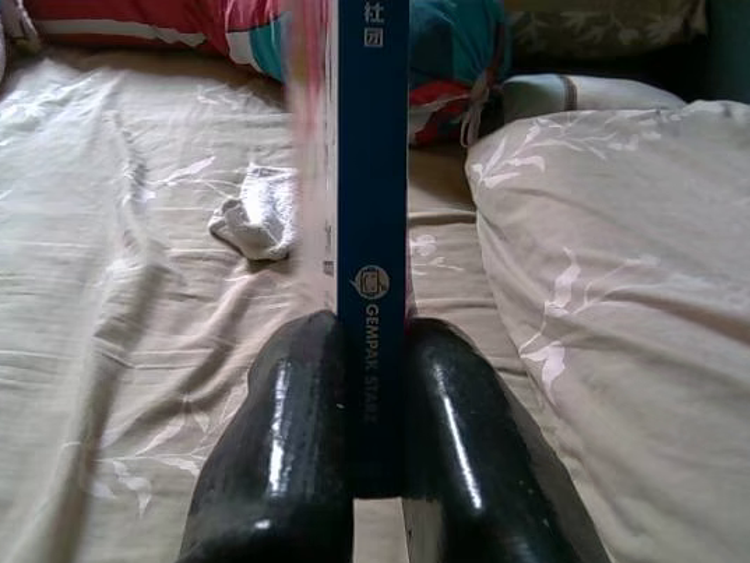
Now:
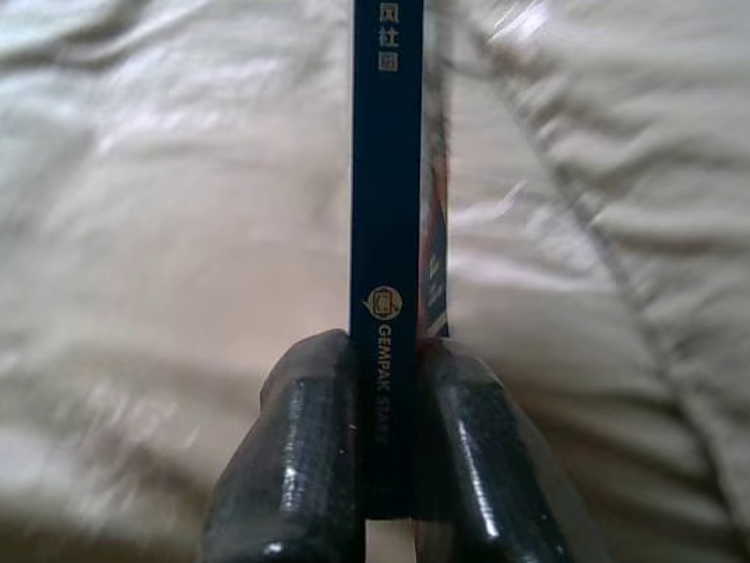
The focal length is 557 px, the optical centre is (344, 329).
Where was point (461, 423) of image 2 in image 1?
on the gripper
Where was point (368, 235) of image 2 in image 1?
on the gripper
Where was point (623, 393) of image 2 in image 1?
out of view
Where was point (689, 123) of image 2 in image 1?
out of view
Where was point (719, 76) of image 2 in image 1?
[705, 527]
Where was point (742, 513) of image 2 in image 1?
out of view
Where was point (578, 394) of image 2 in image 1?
out of view
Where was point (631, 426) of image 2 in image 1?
out of view
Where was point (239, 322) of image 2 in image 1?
out of view
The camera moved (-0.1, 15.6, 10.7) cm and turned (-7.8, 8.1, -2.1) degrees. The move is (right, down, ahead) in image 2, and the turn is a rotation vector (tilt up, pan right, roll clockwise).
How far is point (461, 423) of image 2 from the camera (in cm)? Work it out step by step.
In image 1: it moves with the camera, so can't triangulate
Depth by eye: about 6.6 cm
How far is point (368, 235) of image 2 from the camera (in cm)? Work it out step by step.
In image 1: it moves with the camera, so can't triangulate
Depth by eye: about 8.4 cm
